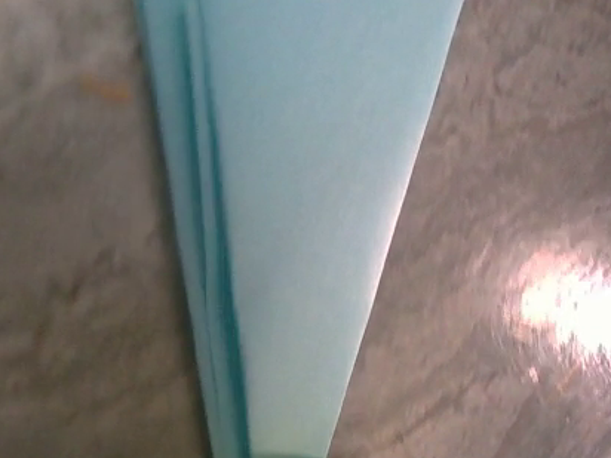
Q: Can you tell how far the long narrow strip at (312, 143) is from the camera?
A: 73 millimeters
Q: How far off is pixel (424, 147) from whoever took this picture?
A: 84 millimeters
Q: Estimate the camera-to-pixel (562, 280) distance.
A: 119 millimeters
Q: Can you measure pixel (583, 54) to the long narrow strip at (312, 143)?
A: 58 millimeters
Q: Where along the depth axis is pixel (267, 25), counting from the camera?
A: 65 millimeters
